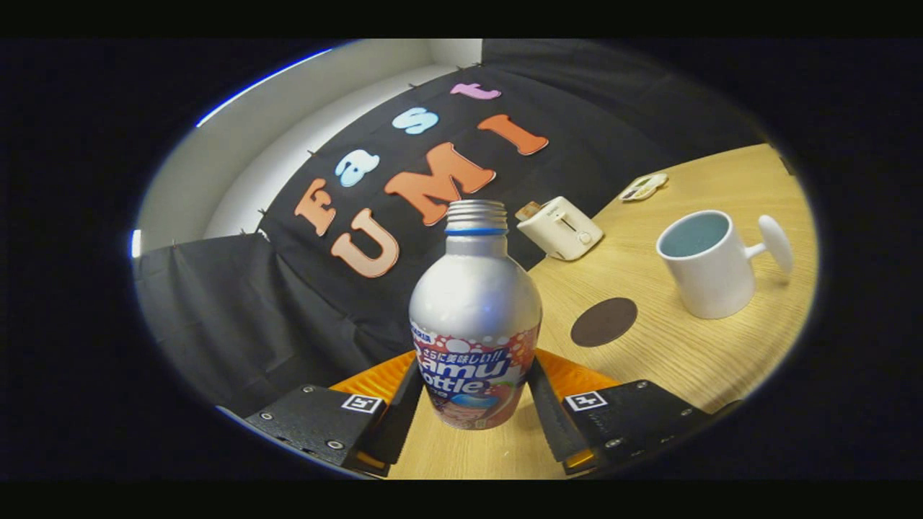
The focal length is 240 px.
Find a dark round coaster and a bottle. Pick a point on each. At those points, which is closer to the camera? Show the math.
Dark round coaster: at (607, 319), depth ≈ 25.2 cm
Bottle: at (476, 301), depth ≈ 9.4 cm
Comparison: 9.4 < 25.2
Closer to the camera: bottle
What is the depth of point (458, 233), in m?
0.10
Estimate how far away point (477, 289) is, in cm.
9.6
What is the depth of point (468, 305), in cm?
9.4
